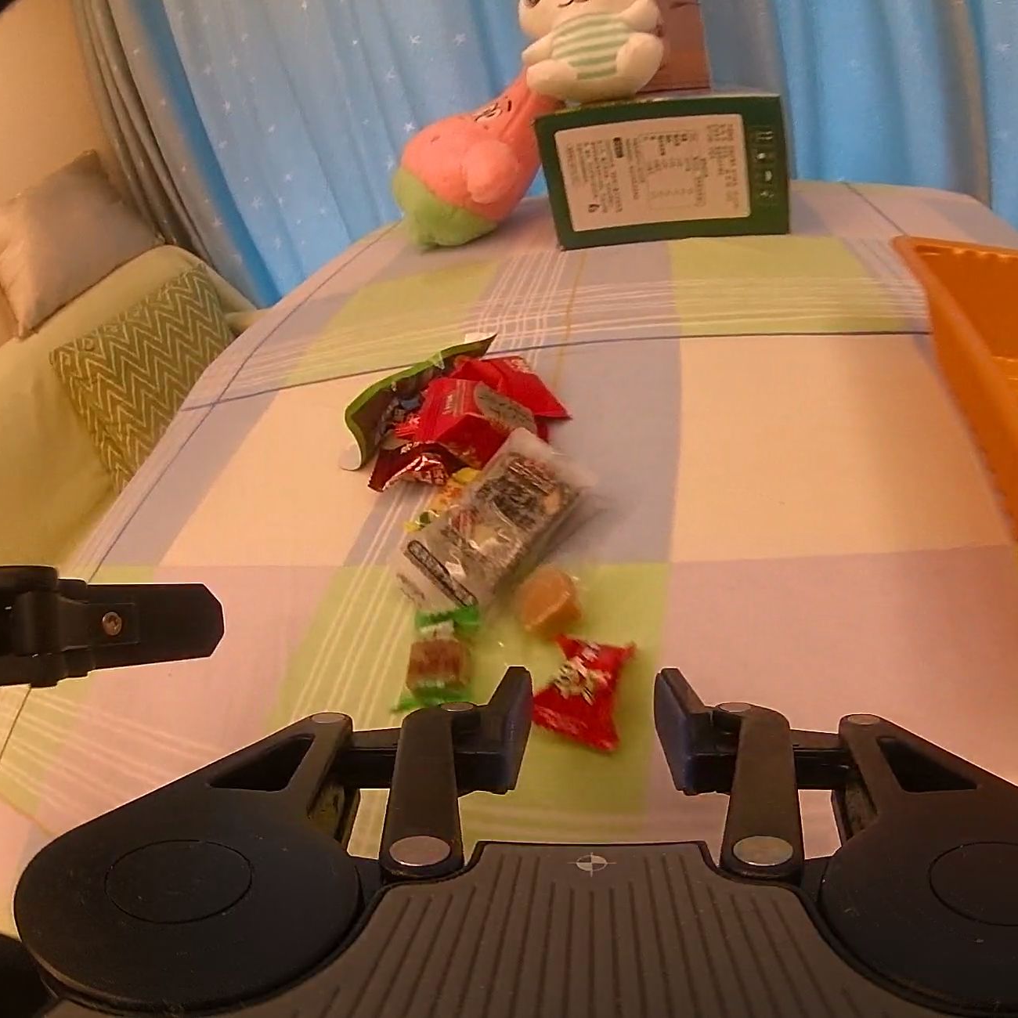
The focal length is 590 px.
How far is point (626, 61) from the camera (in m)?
0.36
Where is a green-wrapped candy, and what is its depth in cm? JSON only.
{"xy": [434, 658], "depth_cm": 19.8}
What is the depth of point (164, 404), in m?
0.94
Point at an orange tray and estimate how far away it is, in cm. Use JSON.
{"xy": [983, 259], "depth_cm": 25.2}
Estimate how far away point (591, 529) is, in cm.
24.7
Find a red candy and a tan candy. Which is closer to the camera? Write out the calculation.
Red candy: pixel (583, 692), depth: about 17.9 cm
Tan candy: pixel (549, 599), depth: about 20.9 cm
Compare the depths: 17.9 < 20.9
Answer: red candy
